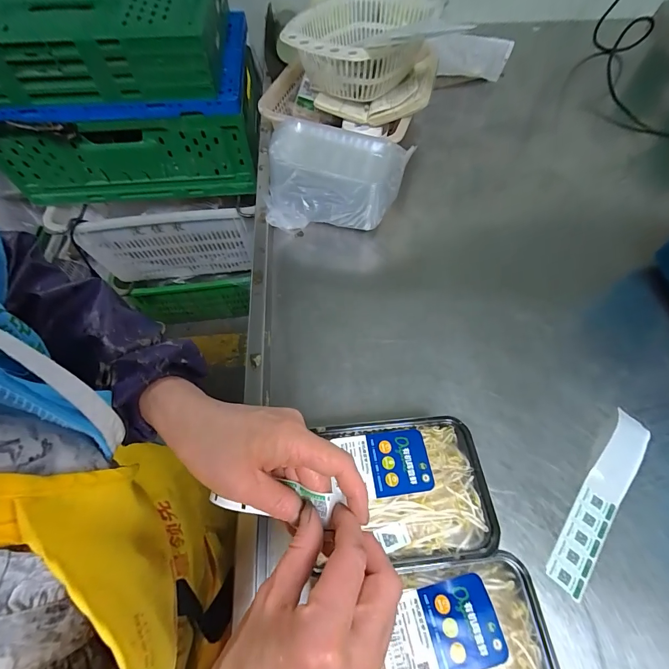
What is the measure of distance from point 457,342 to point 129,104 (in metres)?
0.749

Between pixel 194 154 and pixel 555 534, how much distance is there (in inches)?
36.26

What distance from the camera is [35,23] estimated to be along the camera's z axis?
0.598 meters

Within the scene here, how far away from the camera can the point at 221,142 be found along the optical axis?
2.442 feet

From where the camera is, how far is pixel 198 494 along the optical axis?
1.453ft

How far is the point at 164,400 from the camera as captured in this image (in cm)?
22.8

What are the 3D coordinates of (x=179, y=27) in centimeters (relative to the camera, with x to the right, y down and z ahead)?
(-26.4, -52.4, 56.9)

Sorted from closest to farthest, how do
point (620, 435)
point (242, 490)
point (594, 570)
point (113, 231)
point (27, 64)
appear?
1. point (242, 490)
2. point (594, 570)
3. point (620, 435)
4. point (27, 64)
5. point (113, 231)

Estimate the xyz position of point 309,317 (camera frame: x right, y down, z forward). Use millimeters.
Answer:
(-37, -26, 509)

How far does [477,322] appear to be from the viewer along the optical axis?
19.60 inches

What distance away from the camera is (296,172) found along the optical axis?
0.495 meters

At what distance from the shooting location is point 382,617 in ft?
0.590

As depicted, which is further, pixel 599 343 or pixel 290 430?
pixel 599 343

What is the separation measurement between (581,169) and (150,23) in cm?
82.4

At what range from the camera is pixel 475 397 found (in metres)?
0.449

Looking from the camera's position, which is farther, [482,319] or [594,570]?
[482,319]

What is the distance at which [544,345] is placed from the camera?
474 millimetres

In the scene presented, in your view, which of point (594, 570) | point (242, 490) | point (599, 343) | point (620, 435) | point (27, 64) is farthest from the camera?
point (27, 64)

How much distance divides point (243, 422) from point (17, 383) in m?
0.114

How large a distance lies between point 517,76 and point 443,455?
0.931m

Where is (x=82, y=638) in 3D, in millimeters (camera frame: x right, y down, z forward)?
(-136, 163, 191)

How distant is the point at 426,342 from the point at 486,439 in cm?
14.4
